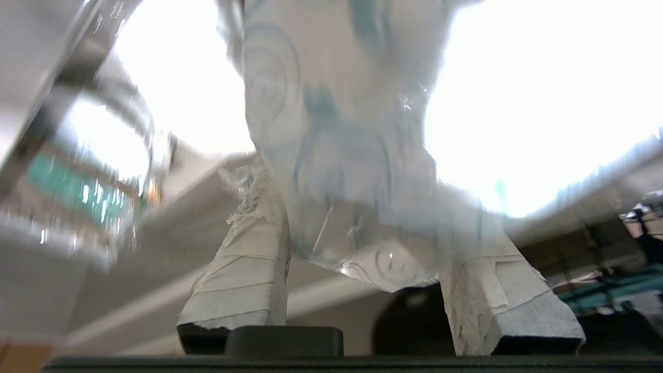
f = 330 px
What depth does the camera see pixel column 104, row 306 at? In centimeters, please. The depth is 63.8 centimeters.
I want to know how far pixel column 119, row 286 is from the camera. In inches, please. Approximately 25.4 inches.
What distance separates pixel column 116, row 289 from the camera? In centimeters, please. Close to 64.9 centimeters.
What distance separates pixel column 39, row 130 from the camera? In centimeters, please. Somewhere near 32.6 centimeters.
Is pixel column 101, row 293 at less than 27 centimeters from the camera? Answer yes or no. No
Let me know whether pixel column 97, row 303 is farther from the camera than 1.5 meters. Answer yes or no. No
